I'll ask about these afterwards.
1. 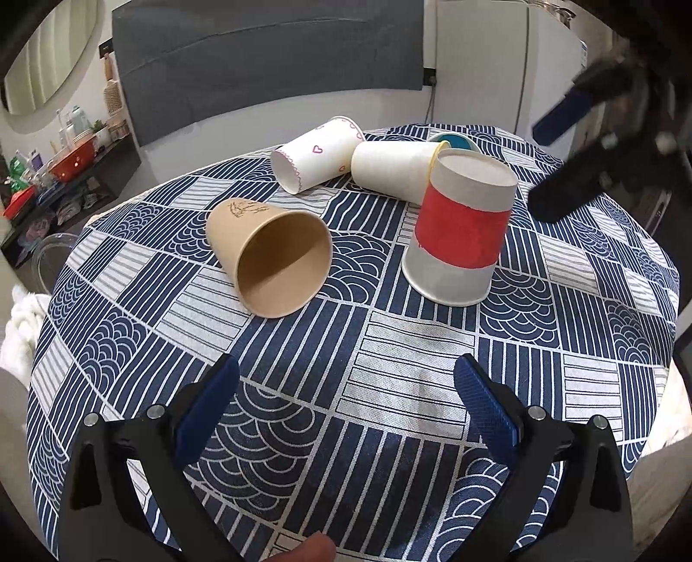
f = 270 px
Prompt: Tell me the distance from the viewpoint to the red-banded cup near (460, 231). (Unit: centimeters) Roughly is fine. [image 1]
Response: 14

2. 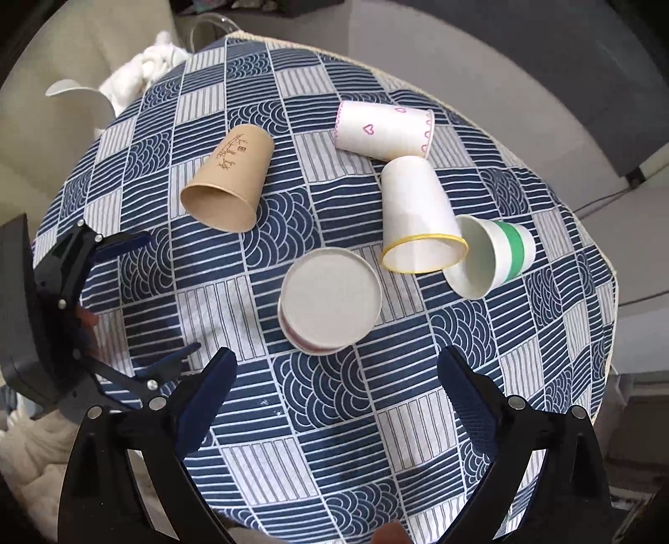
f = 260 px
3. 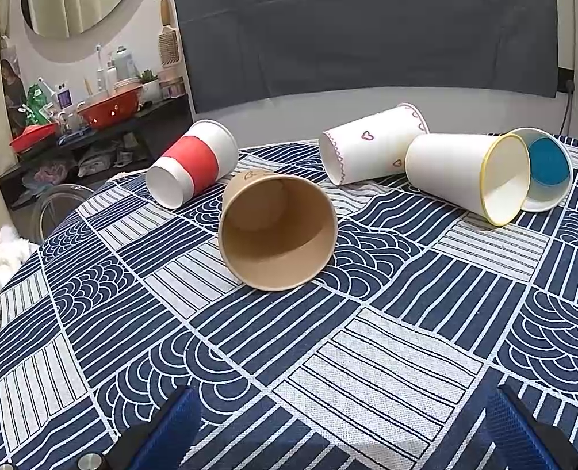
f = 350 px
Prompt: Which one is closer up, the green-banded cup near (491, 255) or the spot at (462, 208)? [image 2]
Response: green-banded cup near (491, 255)

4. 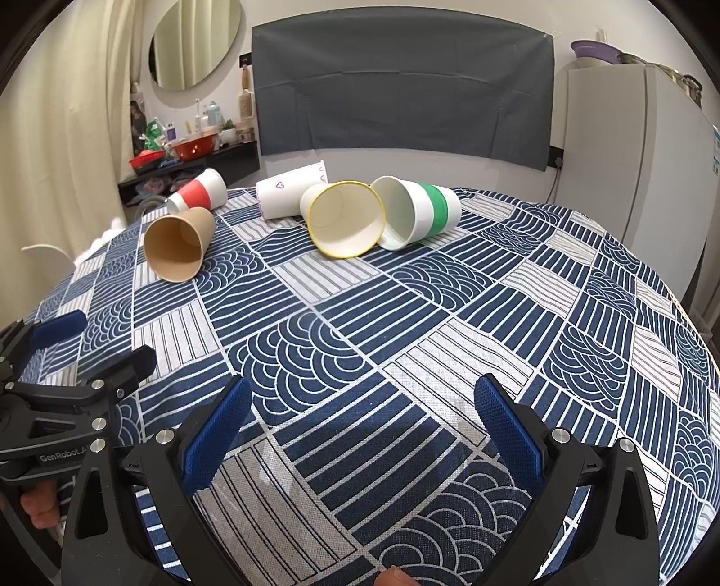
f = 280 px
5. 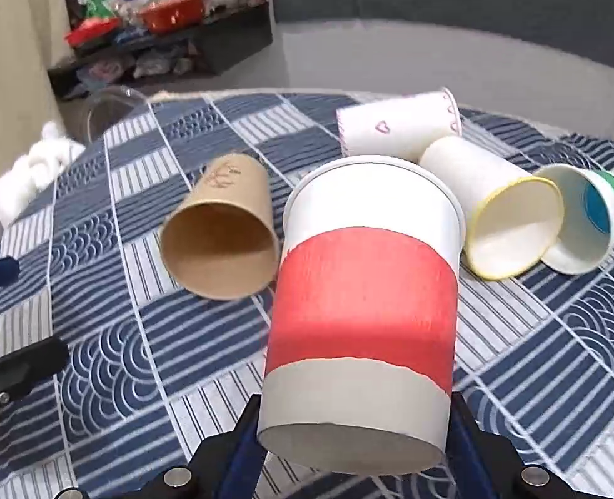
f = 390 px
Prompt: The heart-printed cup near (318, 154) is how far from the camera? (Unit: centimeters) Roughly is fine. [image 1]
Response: 24

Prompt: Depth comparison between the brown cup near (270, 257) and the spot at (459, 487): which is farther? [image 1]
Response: brown cup near (270, 257)

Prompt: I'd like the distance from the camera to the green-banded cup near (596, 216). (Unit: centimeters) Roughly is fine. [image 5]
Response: 22

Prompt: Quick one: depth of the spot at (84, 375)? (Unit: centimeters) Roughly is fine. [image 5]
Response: 21

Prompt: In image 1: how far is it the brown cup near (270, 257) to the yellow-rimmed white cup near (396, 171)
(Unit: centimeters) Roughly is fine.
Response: 14

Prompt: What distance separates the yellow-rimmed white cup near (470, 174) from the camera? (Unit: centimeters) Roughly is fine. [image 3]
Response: 22

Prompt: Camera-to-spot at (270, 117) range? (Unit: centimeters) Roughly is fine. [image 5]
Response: 43

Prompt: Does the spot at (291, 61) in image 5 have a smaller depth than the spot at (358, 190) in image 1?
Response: no

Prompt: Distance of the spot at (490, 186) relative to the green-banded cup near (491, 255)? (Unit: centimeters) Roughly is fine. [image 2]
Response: 15

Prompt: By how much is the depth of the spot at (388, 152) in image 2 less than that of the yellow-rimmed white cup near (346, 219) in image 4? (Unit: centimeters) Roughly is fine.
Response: 5

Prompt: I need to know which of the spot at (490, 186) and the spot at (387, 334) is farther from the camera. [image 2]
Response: spot at (490, 186)

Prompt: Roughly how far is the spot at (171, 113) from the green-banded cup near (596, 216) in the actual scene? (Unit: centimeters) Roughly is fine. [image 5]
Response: 50

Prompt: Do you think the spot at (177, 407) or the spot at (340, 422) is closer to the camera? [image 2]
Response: spot at (177, 407)

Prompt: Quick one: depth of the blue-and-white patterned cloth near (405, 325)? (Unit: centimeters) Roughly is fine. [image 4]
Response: 19

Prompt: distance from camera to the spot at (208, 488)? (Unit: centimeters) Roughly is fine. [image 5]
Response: 7

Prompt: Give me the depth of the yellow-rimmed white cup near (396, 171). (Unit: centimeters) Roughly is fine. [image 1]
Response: 23

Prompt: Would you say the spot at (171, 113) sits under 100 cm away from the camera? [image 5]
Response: yes

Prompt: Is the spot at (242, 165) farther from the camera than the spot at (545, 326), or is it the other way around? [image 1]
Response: spot at (242, 165)

